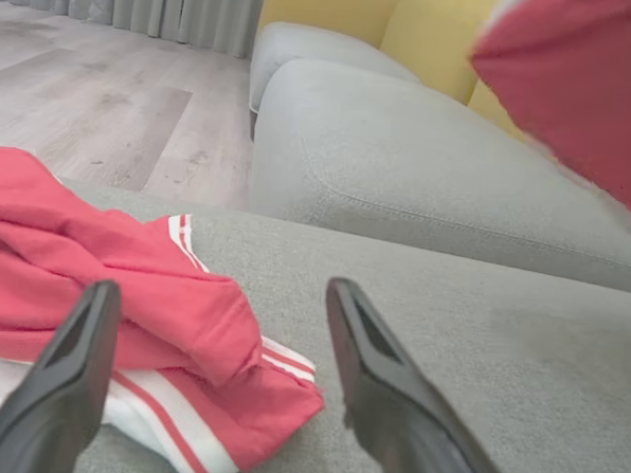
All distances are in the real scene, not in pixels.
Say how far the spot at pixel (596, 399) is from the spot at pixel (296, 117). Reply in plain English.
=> roughly 74.0 cm
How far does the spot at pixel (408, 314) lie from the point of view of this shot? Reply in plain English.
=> Roughly 33.0 cm.
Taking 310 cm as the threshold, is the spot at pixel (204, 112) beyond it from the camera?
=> nope
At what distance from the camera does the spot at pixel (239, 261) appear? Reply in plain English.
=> About 33.1 cm.
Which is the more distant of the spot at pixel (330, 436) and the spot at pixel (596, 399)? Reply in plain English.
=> It's the spot at pixel (596, 399).
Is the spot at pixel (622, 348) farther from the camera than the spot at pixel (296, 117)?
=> nope
